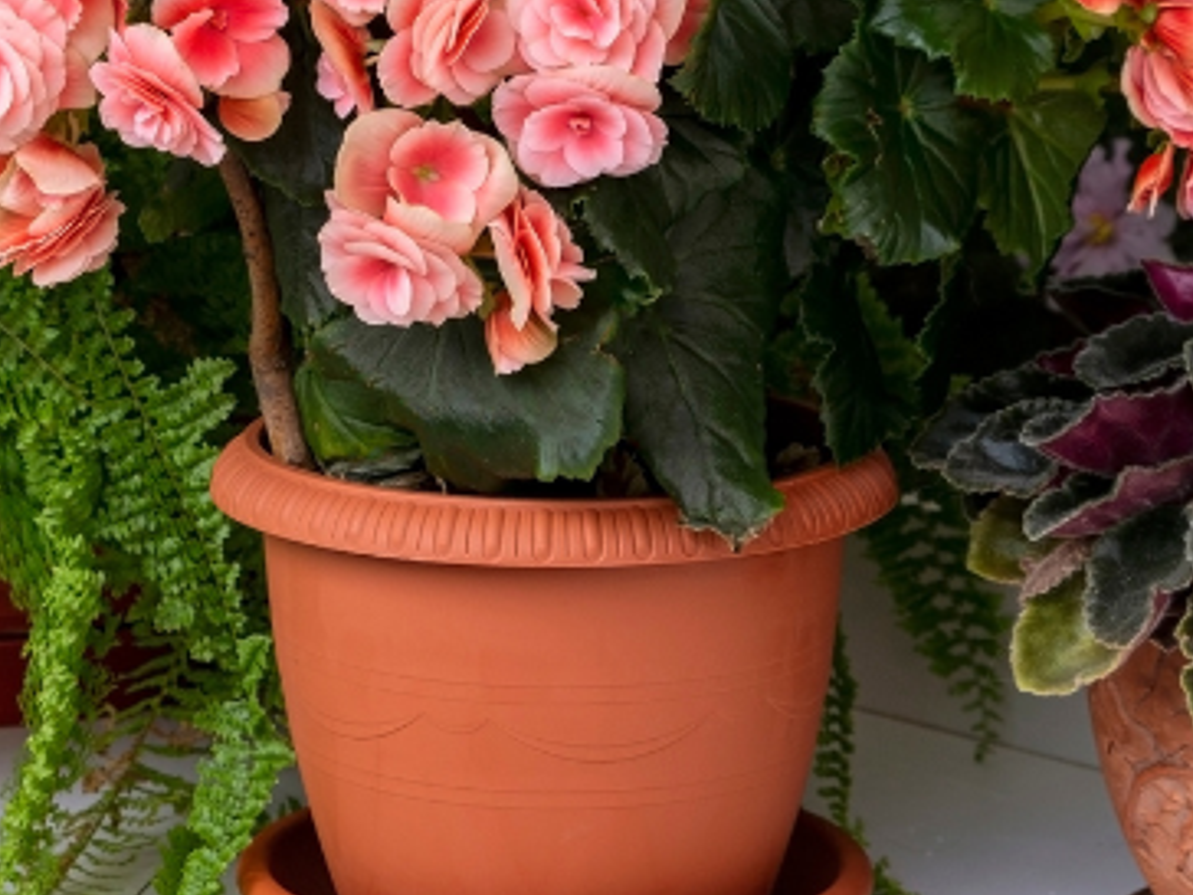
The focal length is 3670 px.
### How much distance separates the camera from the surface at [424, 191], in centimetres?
86.0 cm

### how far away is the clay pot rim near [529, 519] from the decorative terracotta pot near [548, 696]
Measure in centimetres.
4.9 cm

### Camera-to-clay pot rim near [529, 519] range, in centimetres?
89.6 cm

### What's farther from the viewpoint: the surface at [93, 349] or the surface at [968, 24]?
the surface at [93, 349]

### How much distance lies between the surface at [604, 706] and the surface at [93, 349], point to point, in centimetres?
19.0 cm

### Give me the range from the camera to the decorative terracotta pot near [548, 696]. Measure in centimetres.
91.3 cm

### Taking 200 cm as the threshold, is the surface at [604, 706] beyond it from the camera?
no

